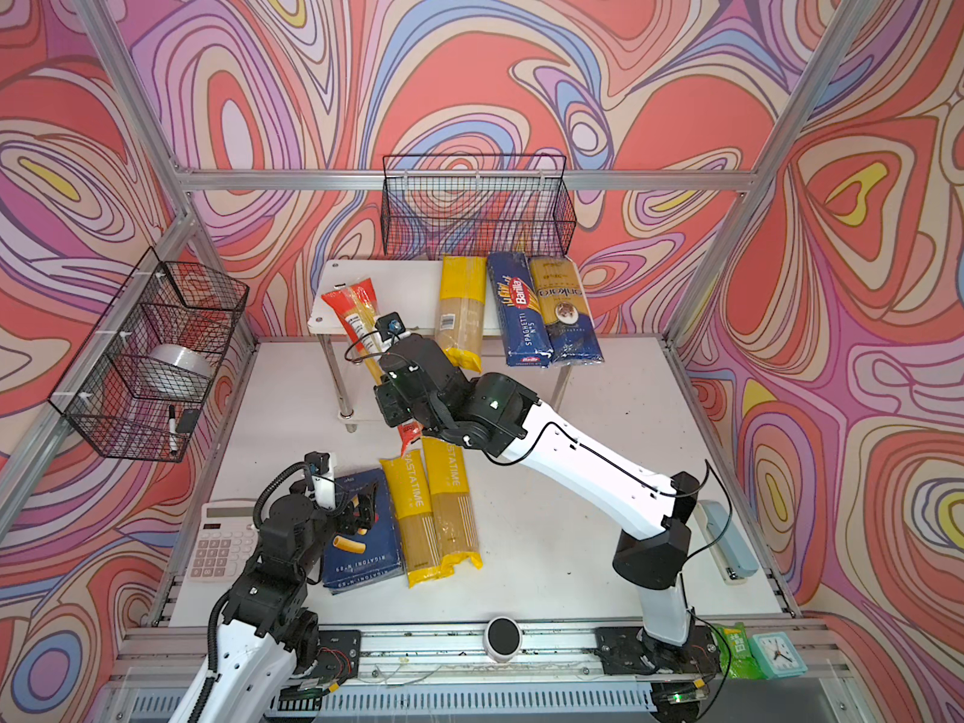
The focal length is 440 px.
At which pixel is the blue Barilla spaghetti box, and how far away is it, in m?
(528, 343), 0.691 m
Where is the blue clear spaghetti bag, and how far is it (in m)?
(573, 340), 0.706 m
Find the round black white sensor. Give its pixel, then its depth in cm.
(503, 635), 72.4 cm
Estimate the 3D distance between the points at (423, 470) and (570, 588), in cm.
36.9
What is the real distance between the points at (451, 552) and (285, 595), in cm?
34.0
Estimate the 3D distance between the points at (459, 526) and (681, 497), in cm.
47.9
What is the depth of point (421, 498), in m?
0.908
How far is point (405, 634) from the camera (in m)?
0.779
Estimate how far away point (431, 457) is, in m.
0.983
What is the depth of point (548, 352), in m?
0.682
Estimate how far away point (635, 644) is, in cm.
75.4
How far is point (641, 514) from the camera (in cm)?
45.6
